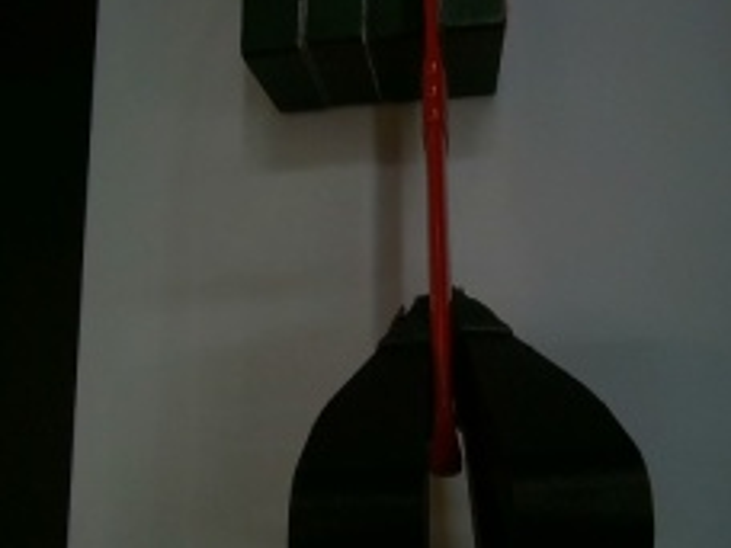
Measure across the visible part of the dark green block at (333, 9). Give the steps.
True span ≈ 1.7 cm
Opposite edges: (310, 11), (365, 8)
Apparent span = √((365 − 310)² + (11 − 8)²) = 55 px
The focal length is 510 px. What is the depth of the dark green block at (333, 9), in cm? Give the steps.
Distance from the camera = focal length × true span / apparent span = 510 × 1.7 / 55 = 15.8 cm
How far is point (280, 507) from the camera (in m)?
0.168
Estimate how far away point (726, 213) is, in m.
0.168
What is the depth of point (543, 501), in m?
0.071
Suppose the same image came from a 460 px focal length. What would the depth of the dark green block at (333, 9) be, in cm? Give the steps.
Distance from the camera = focal length × true span / apparent span = 460 × 1.7 / 55 = 14.2 cm
